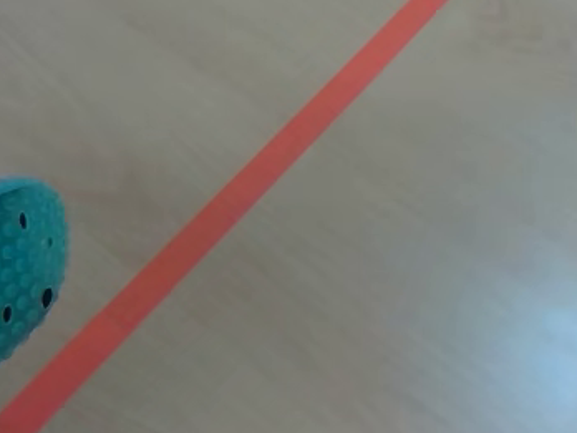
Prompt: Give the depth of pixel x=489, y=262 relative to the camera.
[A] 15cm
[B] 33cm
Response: B

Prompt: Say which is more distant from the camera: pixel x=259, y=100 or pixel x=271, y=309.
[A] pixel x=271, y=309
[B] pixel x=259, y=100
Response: B

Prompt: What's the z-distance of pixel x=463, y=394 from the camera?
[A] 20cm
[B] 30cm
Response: B

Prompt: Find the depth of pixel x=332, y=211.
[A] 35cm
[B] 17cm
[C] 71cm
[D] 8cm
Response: A

